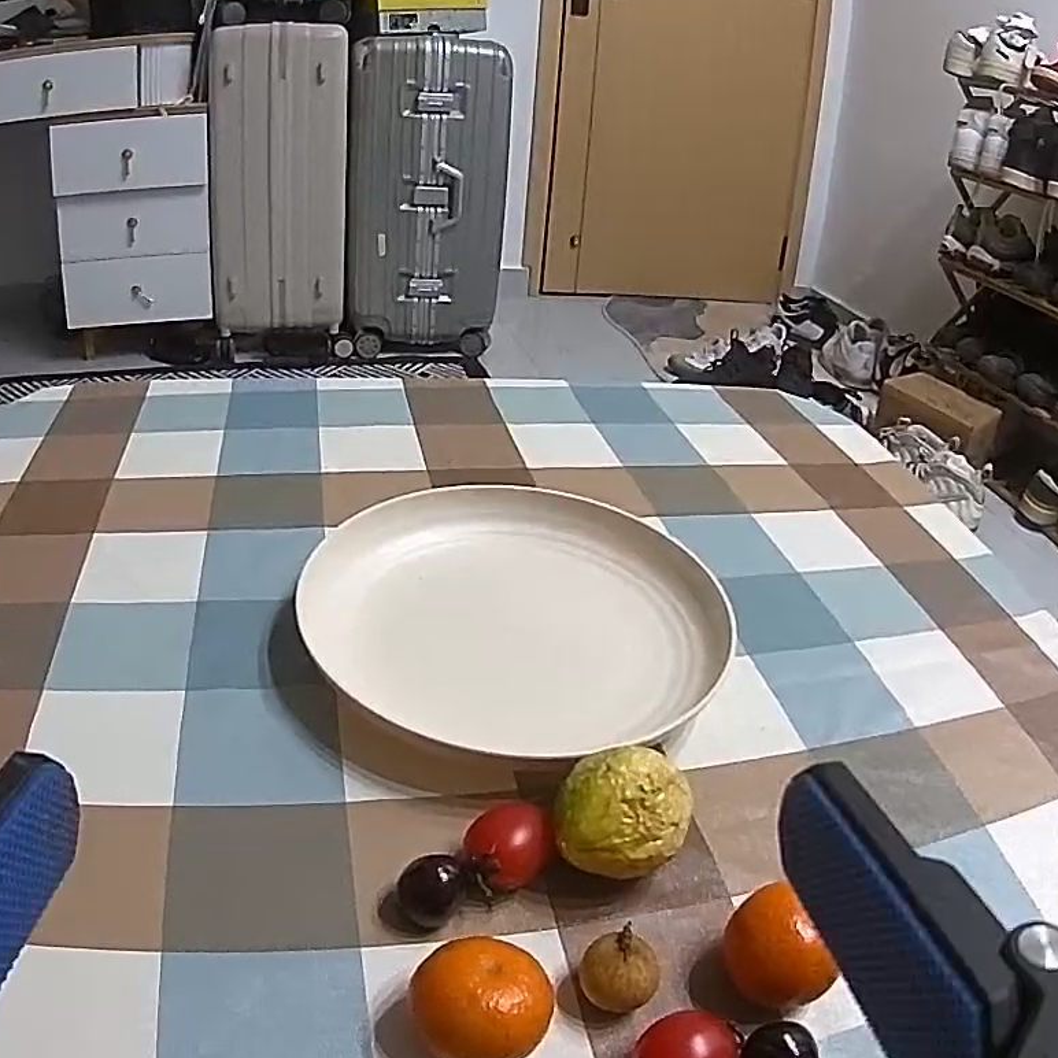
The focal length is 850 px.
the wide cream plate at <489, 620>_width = 20 centimeters
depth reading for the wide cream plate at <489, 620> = 40 centimeters
